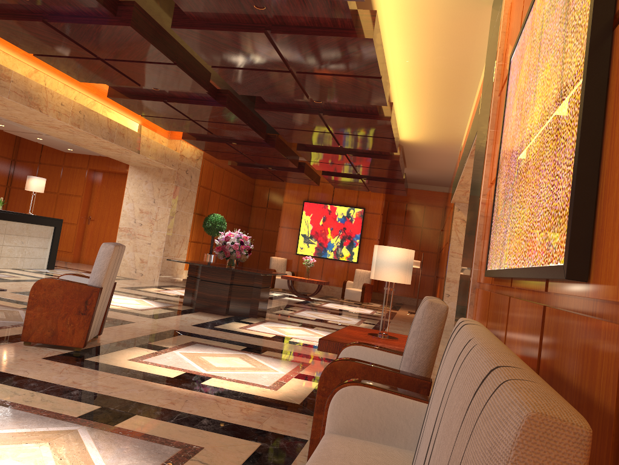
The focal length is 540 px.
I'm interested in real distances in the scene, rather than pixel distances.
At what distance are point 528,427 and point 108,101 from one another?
36.5 ft

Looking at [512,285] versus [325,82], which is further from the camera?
[325,82]

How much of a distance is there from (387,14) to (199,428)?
530 centimetres

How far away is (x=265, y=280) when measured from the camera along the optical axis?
351 inches

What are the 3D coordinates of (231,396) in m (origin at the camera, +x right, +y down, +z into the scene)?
(-0.58, 1.36, 3.95)

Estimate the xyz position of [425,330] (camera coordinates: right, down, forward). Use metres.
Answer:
(0.60, 0.62, 2.78)

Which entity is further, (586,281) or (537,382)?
(586,281)

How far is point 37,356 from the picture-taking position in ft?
14.0

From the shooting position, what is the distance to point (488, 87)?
5060mm

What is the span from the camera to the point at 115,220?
598 inches

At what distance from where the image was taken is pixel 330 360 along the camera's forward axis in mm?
5941

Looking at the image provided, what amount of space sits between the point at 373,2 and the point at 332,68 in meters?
0.97

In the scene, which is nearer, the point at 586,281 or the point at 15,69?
the point at 586,281

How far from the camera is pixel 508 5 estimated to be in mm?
4680

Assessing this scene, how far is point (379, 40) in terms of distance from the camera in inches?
224

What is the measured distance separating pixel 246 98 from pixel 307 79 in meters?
4.68

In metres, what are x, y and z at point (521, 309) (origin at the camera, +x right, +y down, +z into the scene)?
(0.93, 0.43, 2.34)

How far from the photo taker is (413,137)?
1236 centimetres

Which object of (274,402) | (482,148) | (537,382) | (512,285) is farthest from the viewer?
(482,148)

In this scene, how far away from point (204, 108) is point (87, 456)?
23.0 ft

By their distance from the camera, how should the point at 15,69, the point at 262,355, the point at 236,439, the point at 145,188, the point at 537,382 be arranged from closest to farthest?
the point at 537,382, the point at 236,439, the point at 262,355, the point at 15,69, the point at 145,188

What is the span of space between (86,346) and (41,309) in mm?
575

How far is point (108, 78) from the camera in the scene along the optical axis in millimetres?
7938
